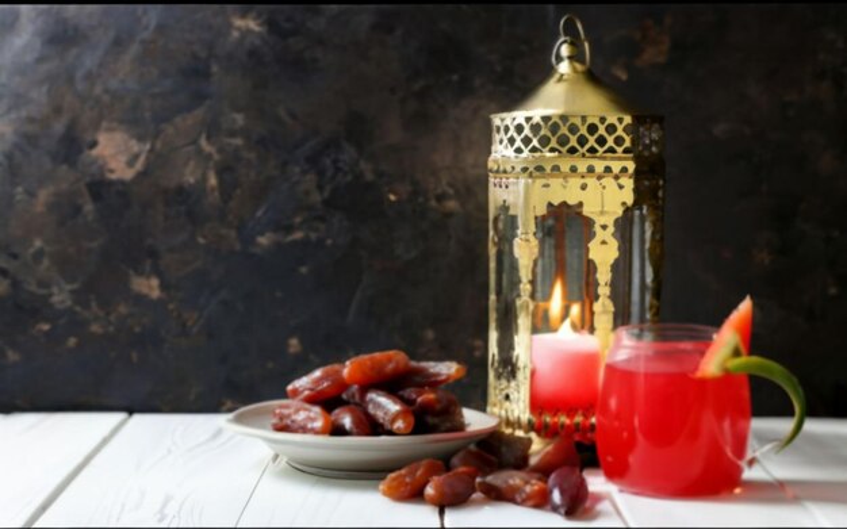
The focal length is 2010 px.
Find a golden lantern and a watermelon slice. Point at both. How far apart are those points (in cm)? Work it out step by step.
Golden lantern: pixel (568, 230), depth ≈ 117.8 cm
Watermelon slice: pixel (747, 364), depth ≈ 104.8 cm
Difference across the image ≈ 11.0 cm
Depth difference = 117.8 − 104.8 = 13.0 cm
Straight-line distance = √(difference across the image² + depth difference²) = √(11.0² + 13.0²) = 17.0 cm
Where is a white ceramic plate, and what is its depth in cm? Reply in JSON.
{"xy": [353, 447], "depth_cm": 109.0}
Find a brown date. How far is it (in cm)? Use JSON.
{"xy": [429, 374], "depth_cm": 114.5}
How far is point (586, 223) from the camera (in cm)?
117.8
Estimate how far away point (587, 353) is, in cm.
115.4
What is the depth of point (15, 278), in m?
1.299
